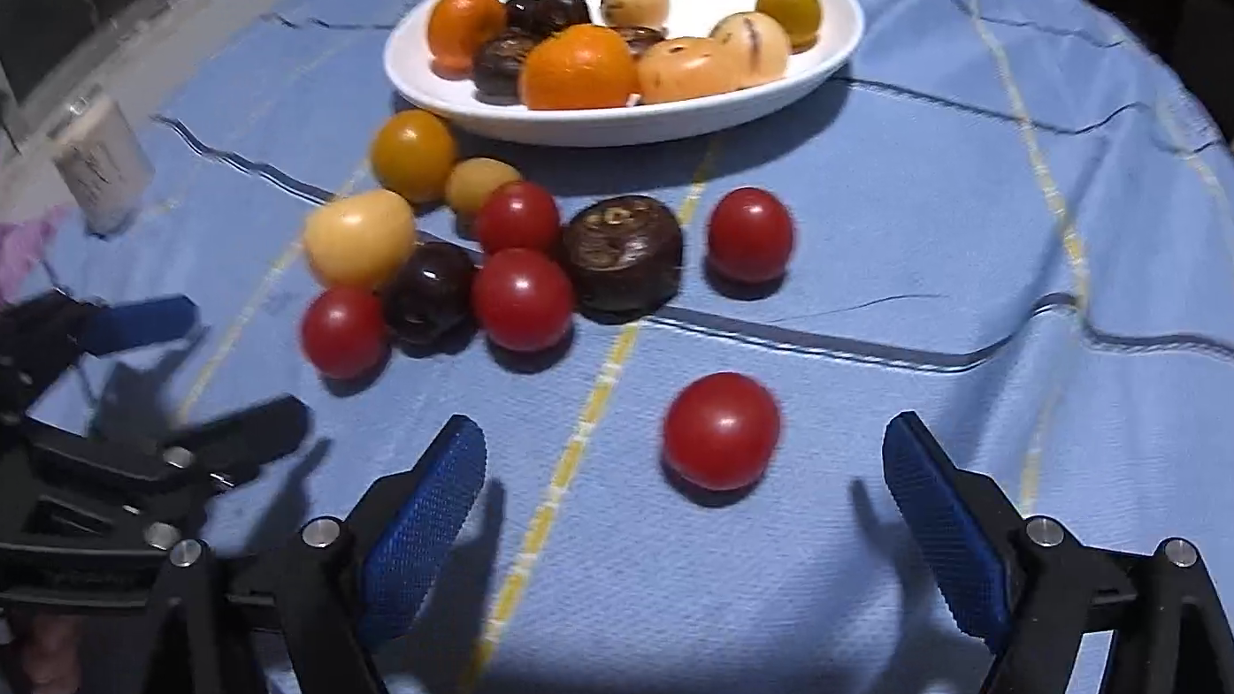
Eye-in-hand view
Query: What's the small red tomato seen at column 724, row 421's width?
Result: 0.027 meters wide.
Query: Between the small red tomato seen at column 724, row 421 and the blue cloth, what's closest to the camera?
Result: Going with the small red tomato.
